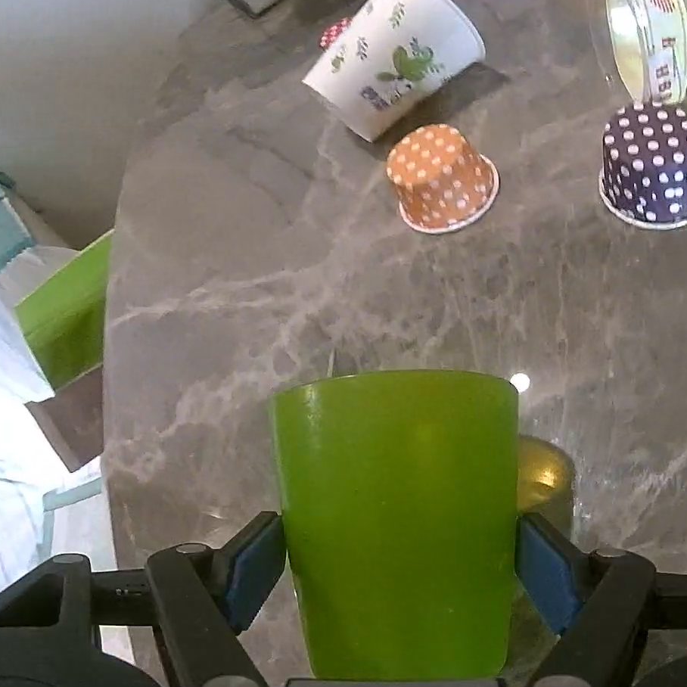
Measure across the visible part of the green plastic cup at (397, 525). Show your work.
Real span ≈ 5.2 cm
Opposite edges: (284, 525), (514, 525)
Span in pixels = 514 - 284 = 230 px
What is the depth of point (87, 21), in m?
0.49
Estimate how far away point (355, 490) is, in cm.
11.3
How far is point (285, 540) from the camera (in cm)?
12.9
